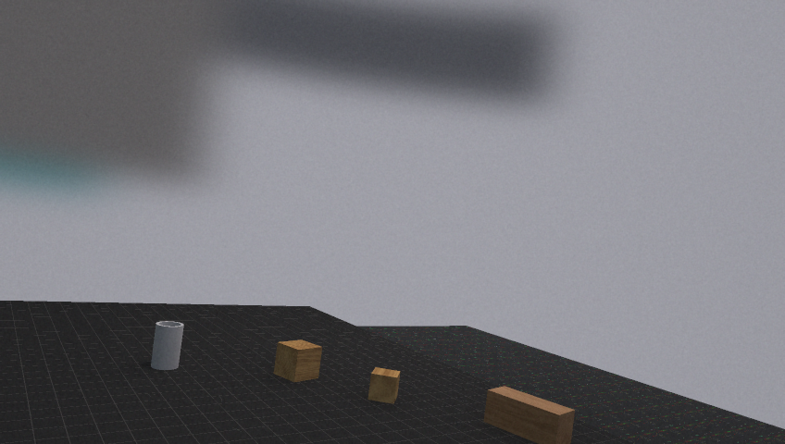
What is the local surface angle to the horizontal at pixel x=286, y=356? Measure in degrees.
around 90 degrees
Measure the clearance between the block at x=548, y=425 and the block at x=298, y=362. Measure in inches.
around 9.7 inches
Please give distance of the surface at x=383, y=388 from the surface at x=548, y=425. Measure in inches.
around 8.4 inches
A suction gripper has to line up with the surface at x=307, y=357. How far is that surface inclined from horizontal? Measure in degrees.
around 90 degrees
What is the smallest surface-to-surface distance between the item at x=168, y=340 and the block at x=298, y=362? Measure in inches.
around 5.1 inches
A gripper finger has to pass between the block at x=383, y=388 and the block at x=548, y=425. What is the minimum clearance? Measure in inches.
around 4.6 inches
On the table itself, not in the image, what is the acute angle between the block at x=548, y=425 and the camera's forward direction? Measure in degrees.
around 46 degrees
